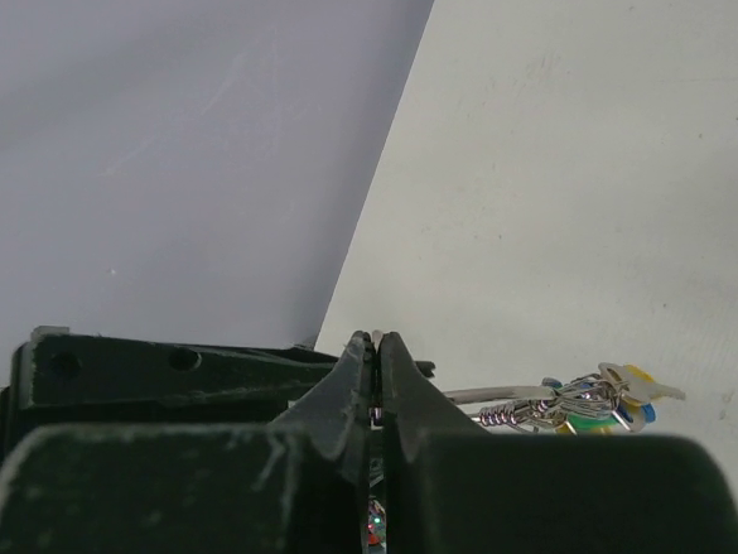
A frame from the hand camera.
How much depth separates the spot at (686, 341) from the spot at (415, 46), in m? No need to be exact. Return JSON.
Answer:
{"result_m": 0.45}
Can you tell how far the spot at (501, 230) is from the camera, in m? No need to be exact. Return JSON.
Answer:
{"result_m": 0.55}
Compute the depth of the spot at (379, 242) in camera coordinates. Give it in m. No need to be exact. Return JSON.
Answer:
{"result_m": 0.73}
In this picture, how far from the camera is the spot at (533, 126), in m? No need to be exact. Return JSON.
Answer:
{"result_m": 0.55}
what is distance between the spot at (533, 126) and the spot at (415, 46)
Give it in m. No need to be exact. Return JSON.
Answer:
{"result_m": 0.37}
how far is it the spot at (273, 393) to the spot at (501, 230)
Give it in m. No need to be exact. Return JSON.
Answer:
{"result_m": 0.44}
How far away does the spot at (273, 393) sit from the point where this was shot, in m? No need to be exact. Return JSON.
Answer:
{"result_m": 0.16}
